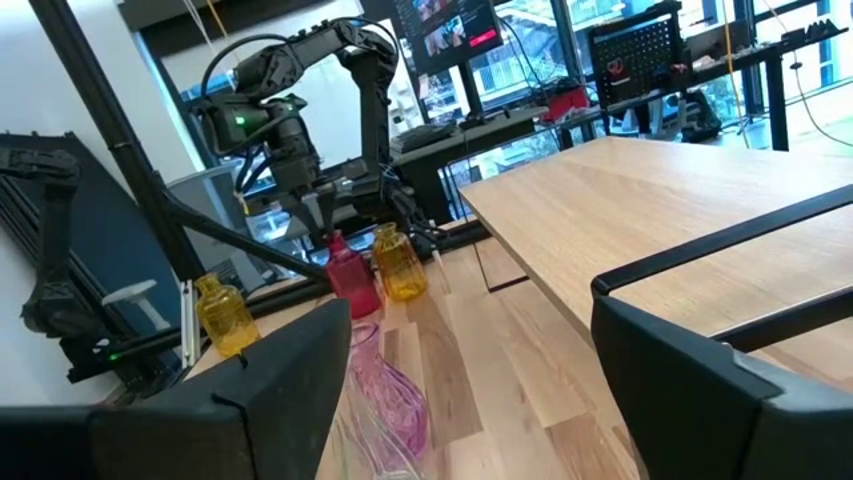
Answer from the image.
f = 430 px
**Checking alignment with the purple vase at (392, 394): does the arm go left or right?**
Left

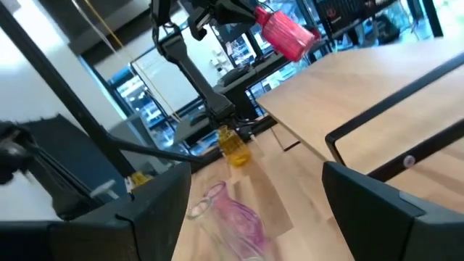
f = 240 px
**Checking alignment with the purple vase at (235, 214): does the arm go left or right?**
Left

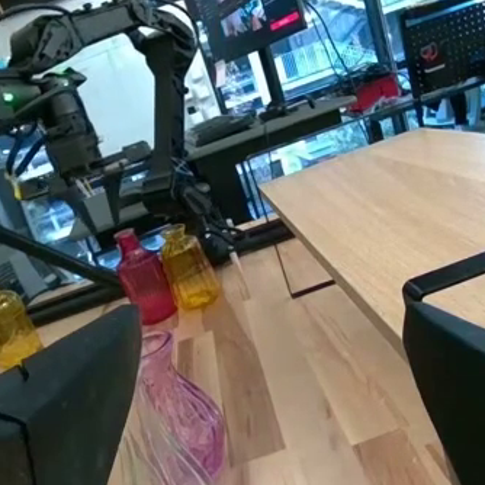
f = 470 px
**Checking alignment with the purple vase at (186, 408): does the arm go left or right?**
Left

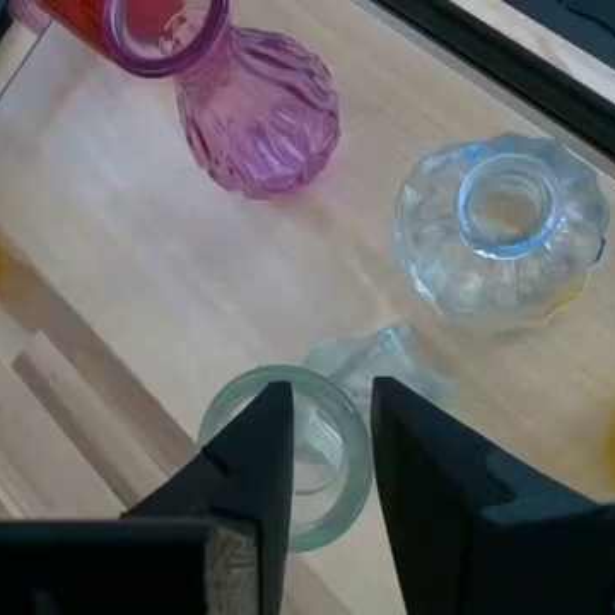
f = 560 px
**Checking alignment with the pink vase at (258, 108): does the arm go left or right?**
Left

